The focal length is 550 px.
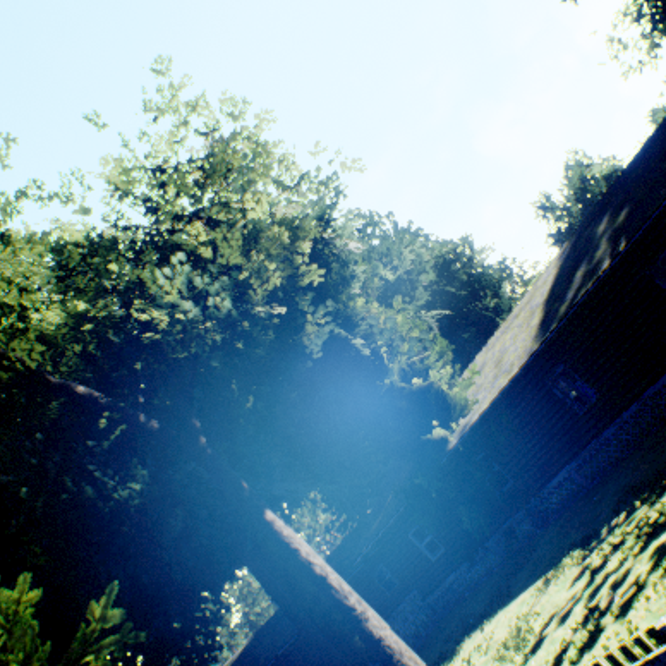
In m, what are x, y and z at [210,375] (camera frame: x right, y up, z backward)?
(-4.05, -1.43, -19.10)

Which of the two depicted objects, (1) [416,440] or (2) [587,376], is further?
(1) [416,440]

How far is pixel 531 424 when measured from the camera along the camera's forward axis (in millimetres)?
19393

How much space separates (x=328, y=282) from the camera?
24.3m

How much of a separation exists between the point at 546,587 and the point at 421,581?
1156cm

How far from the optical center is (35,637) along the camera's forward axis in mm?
10432

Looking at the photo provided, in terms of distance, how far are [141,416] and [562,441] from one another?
1387 centimetres

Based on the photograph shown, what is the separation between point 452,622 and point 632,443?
1029cm

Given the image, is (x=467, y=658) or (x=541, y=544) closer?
(x=467, y=658)

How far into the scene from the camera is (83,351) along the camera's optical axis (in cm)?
2348

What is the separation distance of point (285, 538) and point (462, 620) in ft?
32.2

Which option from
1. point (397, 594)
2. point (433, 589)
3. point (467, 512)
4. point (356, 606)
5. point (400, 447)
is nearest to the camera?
point (356, 606)

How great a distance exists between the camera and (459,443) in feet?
66.1

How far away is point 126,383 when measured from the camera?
23892mm

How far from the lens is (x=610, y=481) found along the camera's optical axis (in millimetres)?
16935

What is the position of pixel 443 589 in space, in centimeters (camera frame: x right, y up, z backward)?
(497, -1133, -2397)

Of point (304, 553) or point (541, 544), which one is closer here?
point (304, 553)

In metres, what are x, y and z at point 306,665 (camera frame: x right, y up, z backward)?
(-1.46, -20.28, -34.05)

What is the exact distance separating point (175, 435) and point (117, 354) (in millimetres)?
9814

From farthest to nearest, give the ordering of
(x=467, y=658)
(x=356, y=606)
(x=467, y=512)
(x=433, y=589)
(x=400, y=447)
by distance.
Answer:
(x=433, y=589), (x=400, y=447), (x=467, y=512), (x=467, y=658), (x=356, y=606)

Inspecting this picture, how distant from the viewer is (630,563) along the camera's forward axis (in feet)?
33.9

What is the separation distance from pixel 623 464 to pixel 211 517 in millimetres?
14746

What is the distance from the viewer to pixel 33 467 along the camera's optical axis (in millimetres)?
19969
